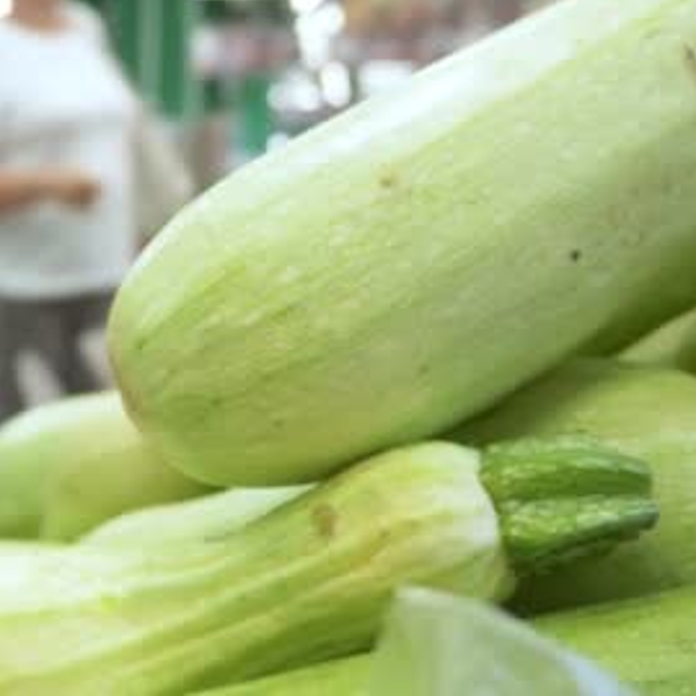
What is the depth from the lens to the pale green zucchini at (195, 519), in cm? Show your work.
Edge pixels: (78, 539), (311, 488)
Physical span across the view ≈ 11.0 cm
Apparent span = sqrt((311 - 78)^2 + (539 - 488)^2) = 239 px
Focal length ≈ 1300 px
Distance = focal length * physical span / apparent span = 1300 * 11.0 / 239 = 59.8 cm
